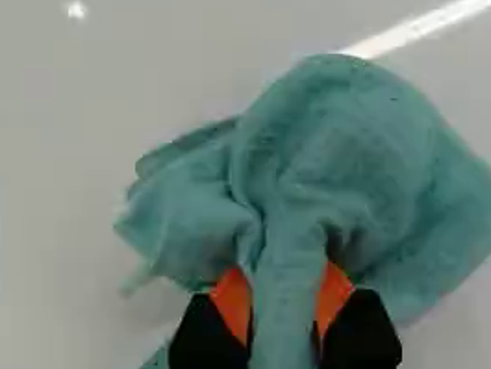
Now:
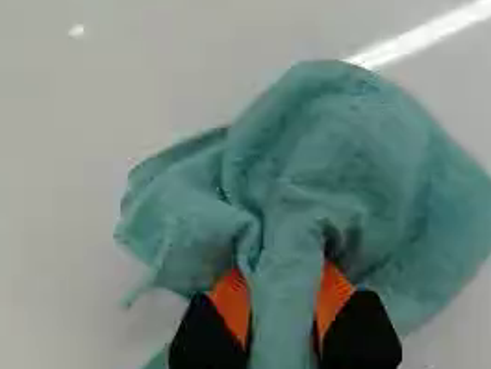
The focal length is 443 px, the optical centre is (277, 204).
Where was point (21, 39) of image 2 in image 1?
out of view
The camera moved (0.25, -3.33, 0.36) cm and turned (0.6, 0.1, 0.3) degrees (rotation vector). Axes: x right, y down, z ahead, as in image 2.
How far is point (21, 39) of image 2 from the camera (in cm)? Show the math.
Match in image 1: out of view, so can't triangulate
Estimated depth ≈ 24.1 cm
